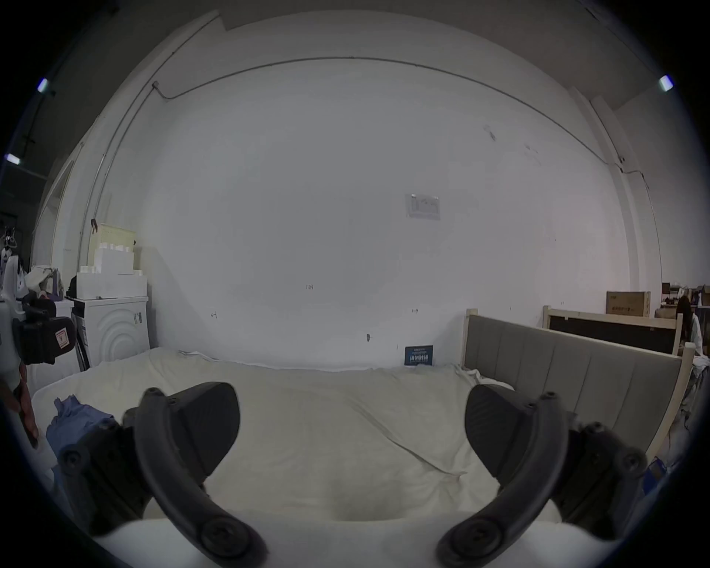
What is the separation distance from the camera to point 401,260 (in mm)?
1184

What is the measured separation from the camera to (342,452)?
1.467 ft

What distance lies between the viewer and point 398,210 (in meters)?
1.192

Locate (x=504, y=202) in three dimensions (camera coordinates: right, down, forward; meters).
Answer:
(1.104, -0.602, 1.220)

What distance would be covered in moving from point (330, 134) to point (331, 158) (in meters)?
0.219

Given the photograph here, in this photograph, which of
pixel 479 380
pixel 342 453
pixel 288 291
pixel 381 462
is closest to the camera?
pixel 381 462

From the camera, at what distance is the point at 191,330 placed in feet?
3.677

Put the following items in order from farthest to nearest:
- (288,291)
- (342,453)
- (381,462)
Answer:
(288,291)
(342,453)
(381,462)

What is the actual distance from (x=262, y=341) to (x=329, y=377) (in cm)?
47.3

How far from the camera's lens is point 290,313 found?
114.9 centimetres

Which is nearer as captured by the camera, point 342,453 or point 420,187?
point 342,453

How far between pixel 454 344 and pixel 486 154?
4.792ft

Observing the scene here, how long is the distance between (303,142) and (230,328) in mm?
1300

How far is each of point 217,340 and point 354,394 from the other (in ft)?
3.118

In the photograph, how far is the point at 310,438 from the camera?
0.495m

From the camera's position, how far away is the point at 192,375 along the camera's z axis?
2.432 feet

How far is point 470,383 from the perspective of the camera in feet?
2.503

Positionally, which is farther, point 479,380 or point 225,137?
point 225,137

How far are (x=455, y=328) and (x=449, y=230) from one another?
1.996 ft

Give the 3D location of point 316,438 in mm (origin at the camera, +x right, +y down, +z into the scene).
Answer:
(-112, 450, 500)

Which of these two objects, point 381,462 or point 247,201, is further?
point 247,201

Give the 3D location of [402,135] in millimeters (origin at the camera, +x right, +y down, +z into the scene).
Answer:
(331, -1037, 1210)

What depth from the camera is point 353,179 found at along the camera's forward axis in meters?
1.187
